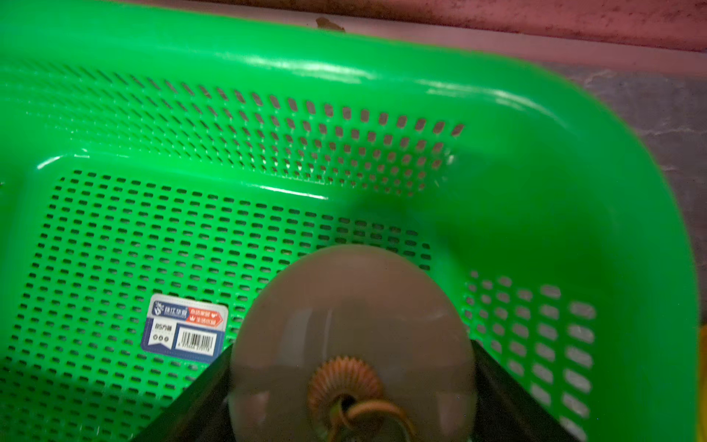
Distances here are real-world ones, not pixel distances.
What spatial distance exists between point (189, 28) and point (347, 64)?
55 mm

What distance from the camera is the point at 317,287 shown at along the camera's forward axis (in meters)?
0.075

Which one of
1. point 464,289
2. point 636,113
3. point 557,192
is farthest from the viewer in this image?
point 636,113

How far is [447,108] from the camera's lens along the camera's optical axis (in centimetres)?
8.7

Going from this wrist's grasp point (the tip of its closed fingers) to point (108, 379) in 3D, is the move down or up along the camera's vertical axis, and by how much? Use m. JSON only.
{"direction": "down", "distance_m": 0.050}

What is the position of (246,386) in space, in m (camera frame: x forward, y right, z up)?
(0.072, -0.030, -0.046)

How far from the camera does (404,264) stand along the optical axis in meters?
0.080

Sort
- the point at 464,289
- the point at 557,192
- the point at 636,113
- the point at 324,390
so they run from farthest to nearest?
the point at 636,113 > the point at 464,289 > the point at 557,192 > the point at 324,390

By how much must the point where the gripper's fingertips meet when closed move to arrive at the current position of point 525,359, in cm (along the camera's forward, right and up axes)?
(0.5, 7.1, -0.4)

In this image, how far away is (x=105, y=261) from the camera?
17.3 cm

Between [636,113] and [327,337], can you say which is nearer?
[327,337]

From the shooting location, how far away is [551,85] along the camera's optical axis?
0.077 meters

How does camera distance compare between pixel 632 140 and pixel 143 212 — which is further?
pixel 143 212

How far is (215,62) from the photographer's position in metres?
0.087

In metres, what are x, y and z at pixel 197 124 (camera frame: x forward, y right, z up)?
(0.123, -0.075, 0.043)

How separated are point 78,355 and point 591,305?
0.282 metres

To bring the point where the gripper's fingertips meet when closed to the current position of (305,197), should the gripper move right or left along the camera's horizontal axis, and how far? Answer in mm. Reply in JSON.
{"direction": "left", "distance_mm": 30}

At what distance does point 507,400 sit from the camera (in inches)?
2.81

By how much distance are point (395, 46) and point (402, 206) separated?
3.75 inches

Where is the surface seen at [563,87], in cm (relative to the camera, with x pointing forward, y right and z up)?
(7.7, 6.7, 3.7)

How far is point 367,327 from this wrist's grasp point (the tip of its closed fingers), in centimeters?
3.2

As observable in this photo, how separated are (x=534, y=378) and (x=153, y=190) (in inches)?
9.37

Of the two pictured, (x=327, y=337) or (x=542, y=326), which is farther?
(x=542, y=326)

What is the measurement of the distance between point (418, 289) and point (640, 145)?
7.7 cm

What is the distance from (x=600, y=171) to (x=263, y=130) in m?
0.128

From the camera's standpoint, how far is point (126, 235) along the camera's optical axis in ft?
0.571

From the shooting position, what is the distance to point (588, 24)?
0.640 ft
